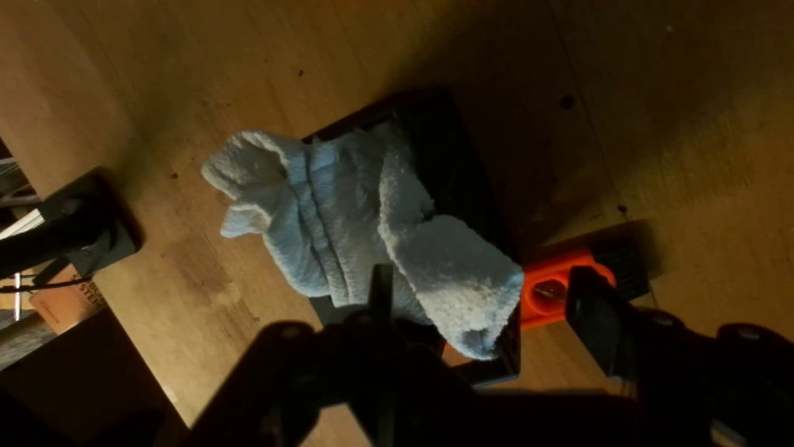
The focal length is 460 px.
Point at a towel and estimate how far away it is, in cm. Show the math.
Position in the image: (335, 202)
Edges: (210, 157), (522, 275)
Span in the image = sqrt((522 - 210)^2 + (275 - 157)^2) = 334 px
Real span: about 12.6 cm
Depth = focal length * real span / span in the image = 460 * 12.6 / 334 = 17.4 cm
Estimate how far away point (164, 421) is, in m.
0.803
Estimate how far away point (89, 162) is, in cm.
39.2
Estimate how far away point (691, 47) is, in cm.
25.6
